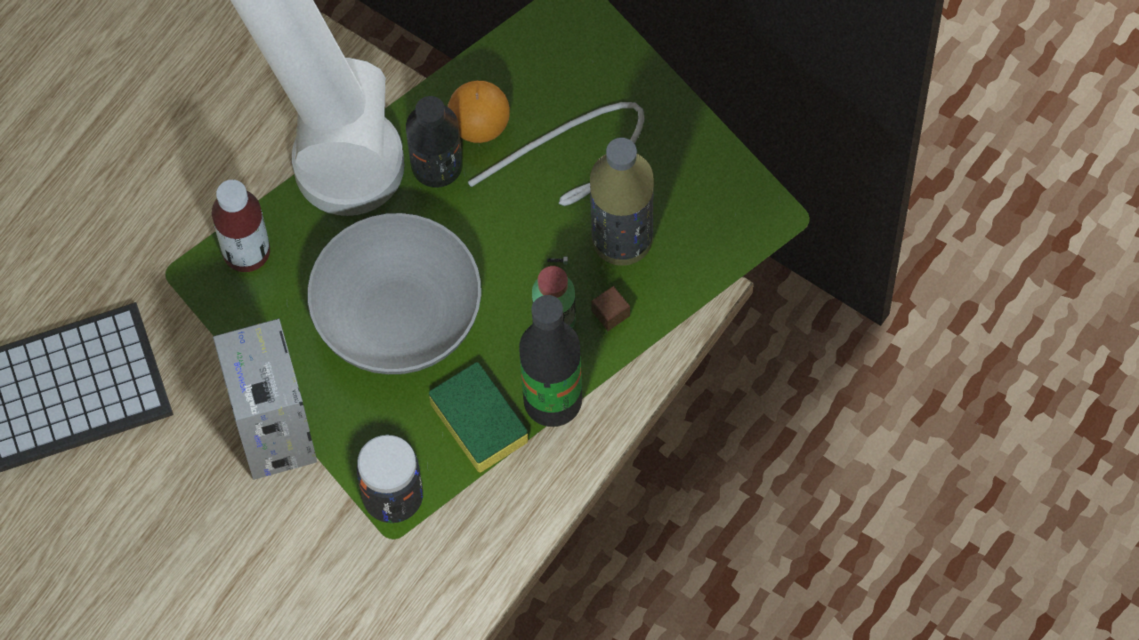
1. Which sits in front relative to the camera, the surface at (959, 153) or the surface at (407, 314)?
The surface at (407, 314).
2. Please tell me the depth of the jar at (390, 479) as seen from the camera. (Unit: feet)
Around 10.7 feet.
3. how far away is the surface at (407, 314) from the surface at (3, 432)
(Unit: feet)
Around 1.4 feet.
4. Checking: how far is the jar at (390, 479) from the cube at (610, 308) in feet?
Around 1.0 feet.
